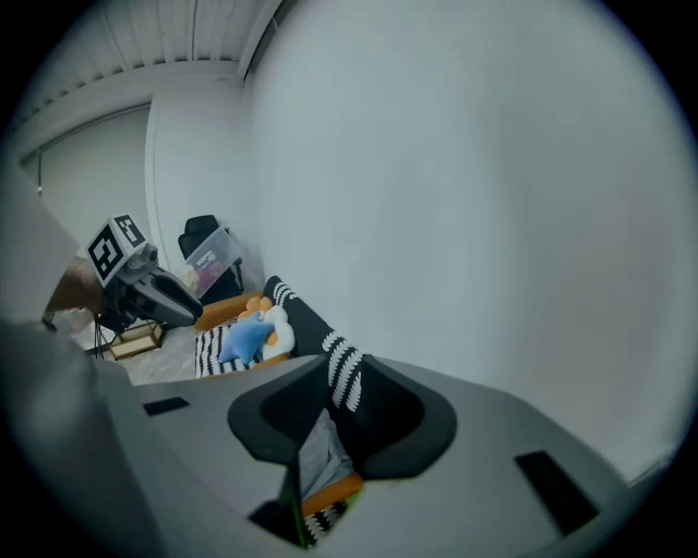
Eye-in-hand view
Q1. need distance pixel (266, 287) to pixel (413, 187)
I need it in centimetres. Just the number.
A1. 117.6

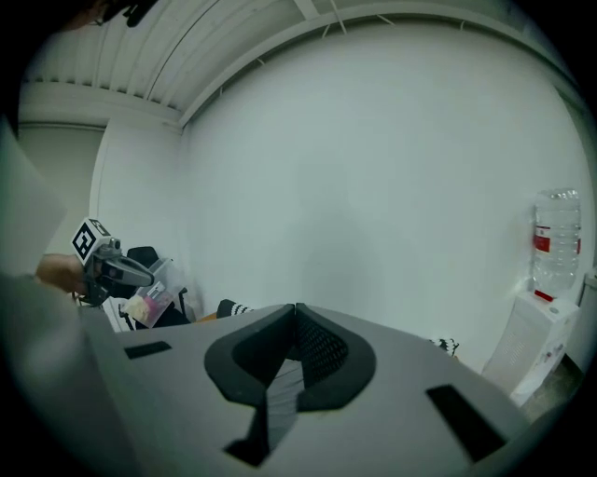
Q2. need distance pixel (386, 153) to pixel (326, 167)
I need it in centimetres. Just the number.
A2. 27.9

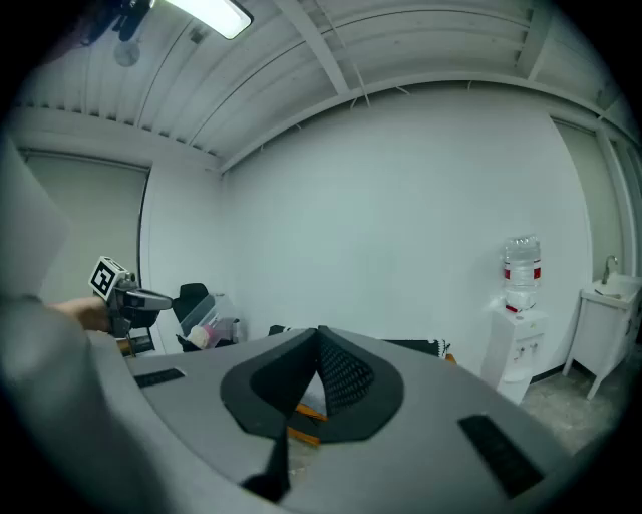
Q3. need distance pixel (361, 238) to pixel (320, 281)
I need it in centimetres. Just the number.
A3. 49.5

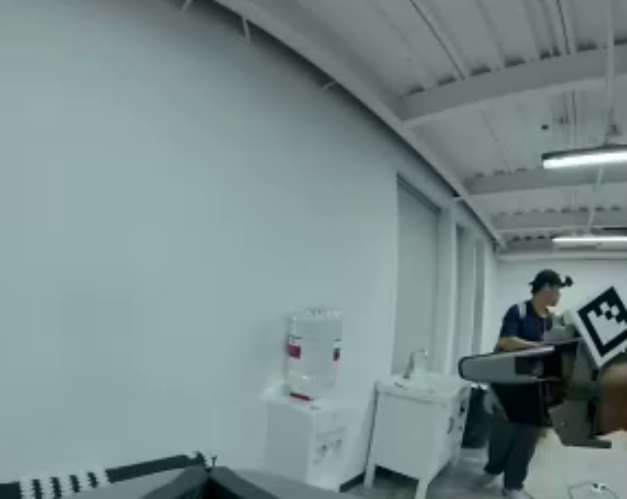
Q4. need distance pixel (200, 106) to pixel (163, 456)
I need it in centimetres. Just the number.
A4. 152.7

